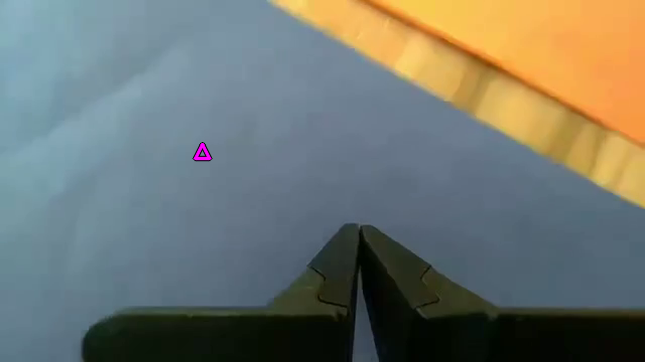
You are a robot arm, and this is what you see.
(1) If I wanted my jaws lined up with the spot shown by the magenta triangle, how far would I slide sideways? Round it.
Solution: Left: 0.05 m.
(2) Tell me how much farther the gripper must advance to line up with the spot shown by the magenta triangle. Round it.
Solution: 0.02 m.
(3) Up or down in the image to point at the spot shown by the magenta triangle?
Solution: Up.
